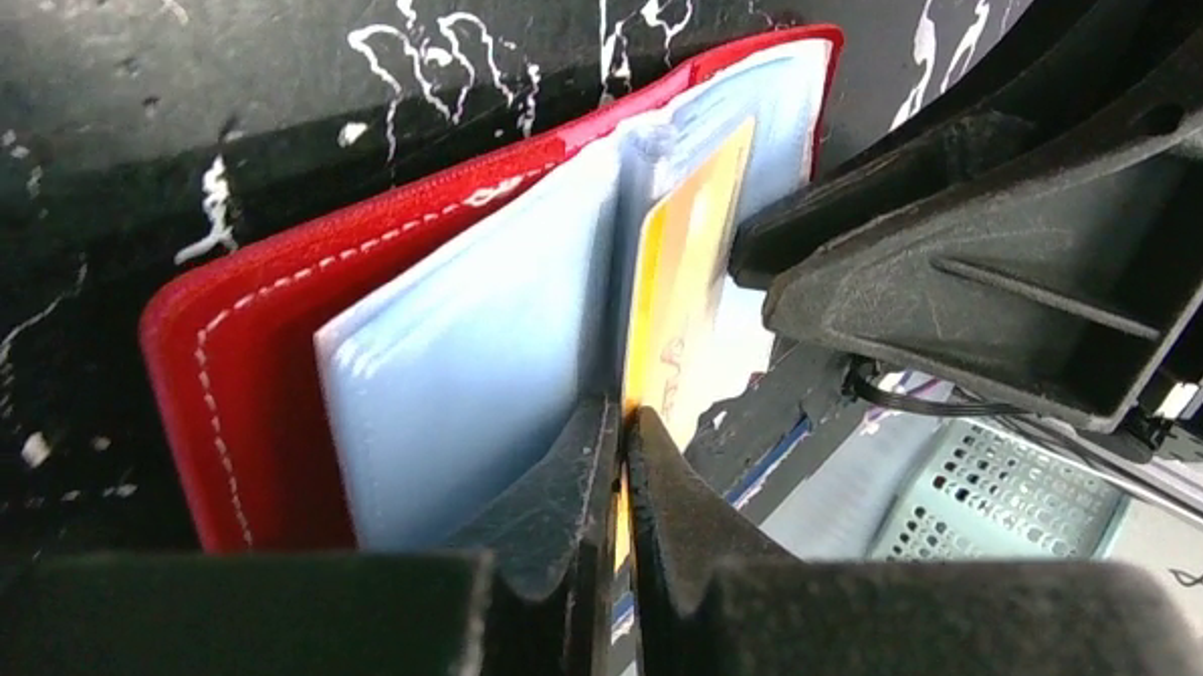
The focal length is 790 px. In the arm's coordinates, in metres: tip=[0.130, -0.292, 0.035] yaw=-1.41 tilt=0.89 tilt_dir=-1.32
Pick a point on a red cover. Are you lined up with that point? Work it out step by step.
Red cover: at (227, 333)
Spot straight below the gripper: (592, 400)
Gap right in the picture: about -0.051 m
Gap up in the picture: about 0.058 m
Picture right, in the arm's axes = (cos(yaw), sin(yaw)) = (cos(-1.41), sin(-1.41)) = (0.160, -0.987)
Picture up, in the arm's axes = (-sin(yaw), cos(yaw)) = (0.987, 0.160)
Move = gap right * picture right + gap up * picture up = -0.051 * (0.160, -0.987) + 0.058 * (0.987, 0.160) = (0.049, 0.060) m
New position = tip + move = (0.130, -0.292) + (0.049, 0.060) = (0.179, -0.232) m
Length of the move = sqrt(0.049^2 + 0.060^2) = 0.077 m
Lined up (within 0.02 m)? 0.077 >= 0.02, so no
